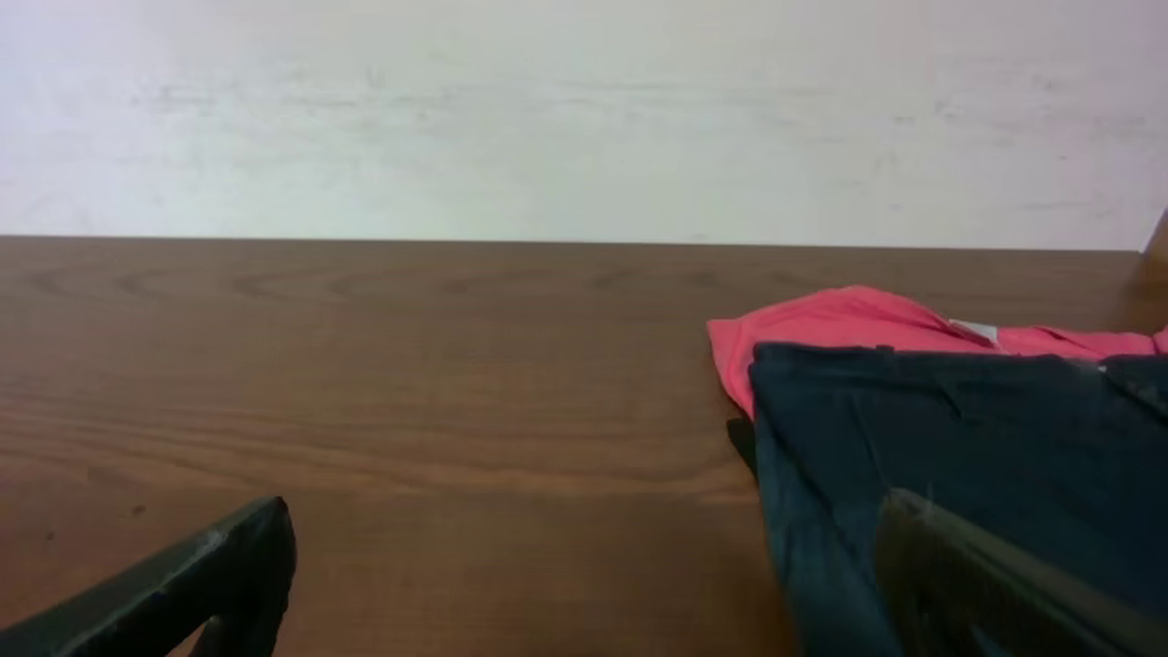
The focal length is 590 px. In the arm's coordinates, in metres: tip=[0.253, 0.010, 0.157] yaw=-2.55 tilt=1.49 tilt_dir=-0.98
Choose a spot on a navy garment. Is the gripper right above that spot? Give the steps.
Navy garment: at (1024, 438)
Spot straight below the gripper: below the picture
Offset right in the picture ≈ 0.243 m
Offset up in the picture ≈ 0.189 m
Picture right, in the arm's axes = (cos(yaw), sin(yaw)) = (cos(-2.55), sin(-2.55)) = (-0.830, -0.558)
Picture up, in the arm's axes = (-sin(yaw), cos(yaw)) = (0.558, -0.830)
Move = offset right * picture right + offset up * picture up = 0.243 * (-0.830, -0.558) + 0.189 * (0.558, -0.830) = (-0.096, -0.292) m
Target = tip + move = (0.253, 0.010) + (-0.096, -0.292) = (0.157, -0.282) m
Distance to move = sqrt((-0.096)^2 + (-0.292)^2) = 0.307 m
Lined up (within 0.02 m)? 0.307 >= 0.02, so no
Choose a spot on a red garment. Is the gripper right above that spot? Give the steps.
Red garment: at (858, 316)
Spot straight below the gripper: below the picture
Offset right in the picture ≈ 0.213 m
Offset up in the picture ≈ 0.341 m
Picture right, in the arm's axes = (cos(yaw), sin(yaw)) = (cos(-2.55), sin(-2.55)) = (-0.830, -0.558)
Picture up, in the arm's axes = (-sin(yaw), cos(yaw)) = (0.558, -0.830)
Move = offset right * picture right + offset up * picture up = 0.213 * (-0.830, -0.558) + 0.341 * (0.558, -0.830) = (0.013, -0.402) m
Target = tip + move = (0.253, 0.010) + (0.013, -0.402) = (0.266, -0.392) m
Distance to move = sqrt(0.013^2 + (-0.402)^2) = 0.402 m
Lined up (within 0.02 m)? 0.402 >= 0.02, so no
